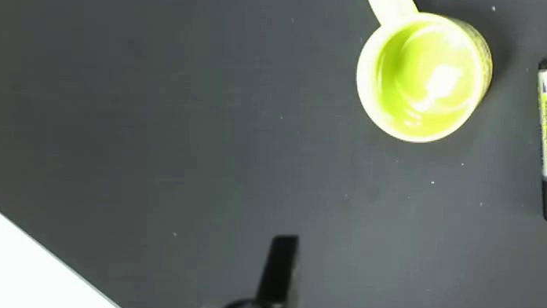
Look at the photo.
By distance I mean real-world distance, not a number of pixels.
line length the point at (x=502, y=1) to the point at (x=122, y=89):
14.9 in.
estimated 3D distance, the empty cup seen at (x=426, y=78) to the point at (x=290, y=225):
7.8 in.
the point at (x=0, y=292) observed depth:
29.6 in.
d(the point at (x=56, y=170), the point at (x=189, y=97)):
7.8 in.
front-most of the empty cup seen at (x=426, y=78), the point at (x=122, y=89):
The empty cup seen at (x=426, y=78).
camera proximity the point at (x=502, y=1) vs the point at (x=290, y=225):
The point at (x=502, y=1).
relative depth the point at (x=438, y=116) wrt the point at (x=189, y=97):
-4.9 in.
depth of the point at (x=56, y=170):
26.8 in.
